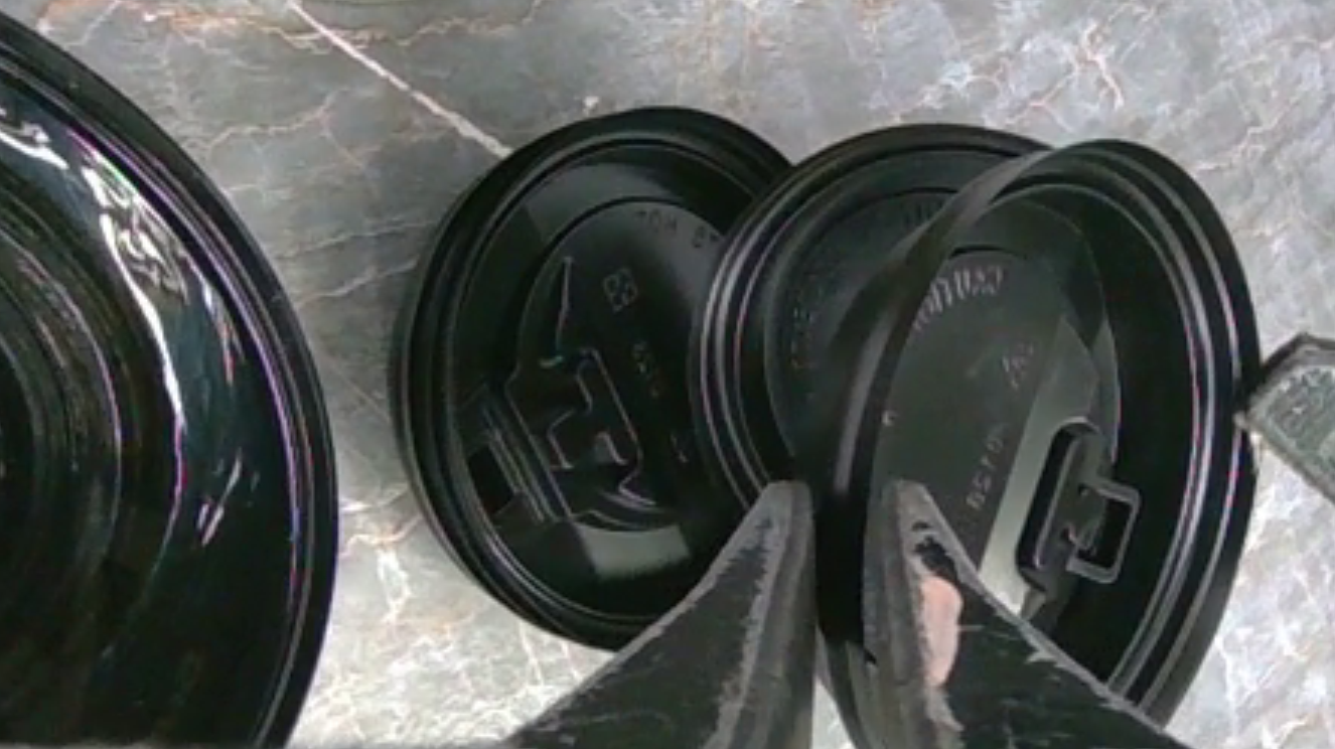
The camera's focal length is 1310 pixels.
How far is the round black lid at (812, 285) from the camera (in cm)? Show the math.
True size ≈ 5.8 cm
Opposite edges: (702, 430), (932, 127)
Apparent size = sqrt((932 - 702)^2 + (430 - 127)^2) = 380 px
Depth = focal length * true size / apparent size = 1310 * 5.8 / 380 = 20.0 cm
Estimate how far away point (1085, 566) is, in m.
0.188
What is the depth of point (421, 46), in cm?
22.4
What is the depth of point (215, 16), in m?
0.203
